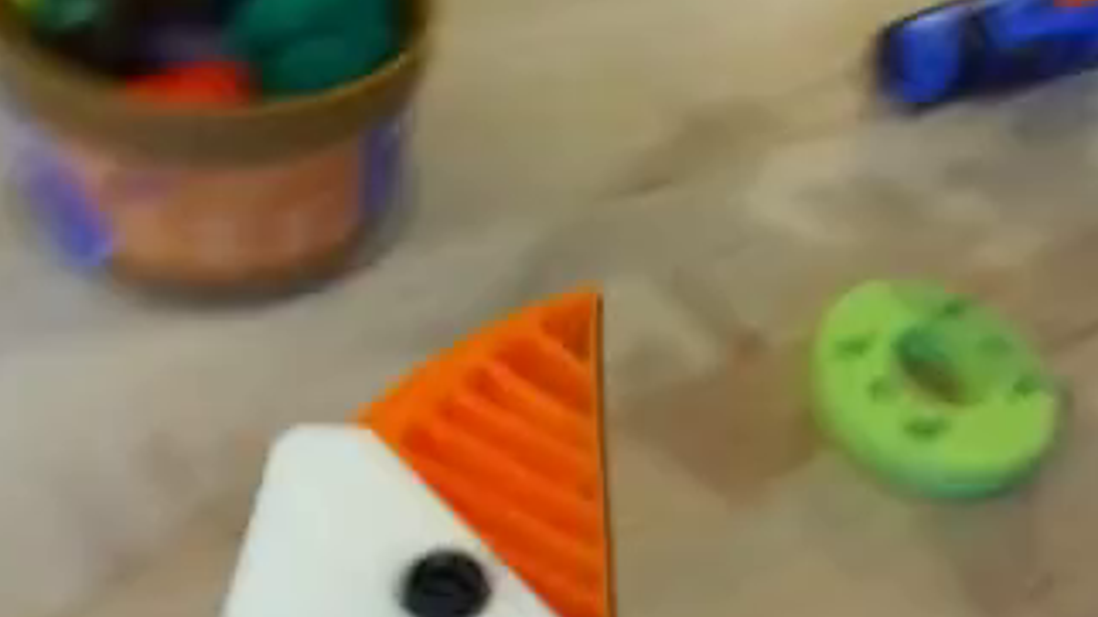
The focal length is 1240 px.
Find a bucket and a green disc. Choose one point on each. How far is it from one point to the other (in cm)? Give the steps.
Bucket: pixel (202, 199), depth ≈ 36.7 cm
Green disc: pixel (939, 397), depth ≈ 46.1 cm
Offset in the image plane ≈ 25.2 cm
Depth offset = 46.1 - 36.7 = 9.4 cm
Straight-line distance = sqrt(offset in the image plane^2 + depth offset^2) = sqrt(25.2^2 + 9.4^2) = 26.9 cm
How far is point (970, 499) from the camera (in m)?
0.437
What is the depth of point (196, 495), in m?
0.371
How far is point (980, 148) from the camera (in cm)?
57.8
